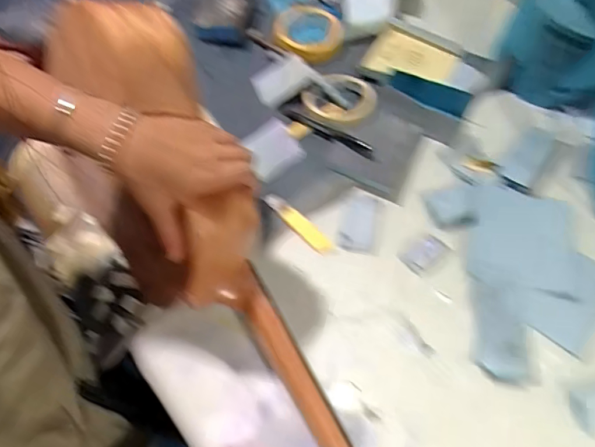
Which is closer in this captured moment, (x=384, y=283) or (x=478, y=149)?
(x=384, y=283)

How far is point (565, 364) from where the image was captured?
495 mm

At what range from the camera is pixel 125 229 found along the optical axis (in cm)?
47.0

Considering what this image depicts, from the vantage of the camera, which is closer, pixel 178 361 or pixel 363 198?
pixel 178 361

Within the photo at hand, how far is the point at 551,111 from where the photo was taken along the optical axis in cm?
66.7

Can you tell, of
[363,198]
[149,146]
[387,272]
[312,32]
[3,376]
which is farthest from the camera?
[312,32]

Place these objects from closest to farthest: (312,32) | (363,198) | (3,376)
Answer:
(3,376), (363,198), (312,32)

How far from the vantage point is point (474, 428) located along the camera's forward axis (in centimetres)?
46.5

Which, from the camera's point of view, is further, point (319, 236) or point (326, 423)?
point (319, 236)

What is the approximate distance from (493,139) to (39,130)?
55.7 cm

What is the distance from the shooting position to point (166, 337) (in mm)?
503

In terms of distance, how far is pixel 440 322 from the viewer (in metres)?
0.52

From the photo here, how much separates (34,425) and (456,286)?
0.45m

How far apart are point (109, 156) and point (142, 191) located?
36 mm

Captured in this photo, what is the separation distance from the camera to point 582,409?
46.9 cm

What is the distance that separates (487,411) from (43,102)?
502 millimetres

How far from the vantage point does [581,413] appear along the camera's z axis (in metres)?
0.47

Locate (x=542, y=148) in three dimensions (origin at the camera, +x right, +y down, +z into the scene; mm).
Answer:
(338, -103, 625)

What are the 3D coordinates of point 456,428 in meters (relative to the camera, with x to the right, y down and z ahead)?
(0.164, 0.211, 0.466)

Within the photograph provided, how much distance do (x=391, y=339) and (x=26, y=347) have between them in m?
0.37

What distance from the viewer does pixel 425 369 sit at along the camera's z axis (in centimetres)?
49.3

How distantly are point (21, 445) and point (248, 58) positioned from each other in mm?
625

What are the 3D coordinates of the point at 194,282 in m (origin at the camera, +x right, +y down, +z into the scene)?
(-0.094, 0.054, 0.415)
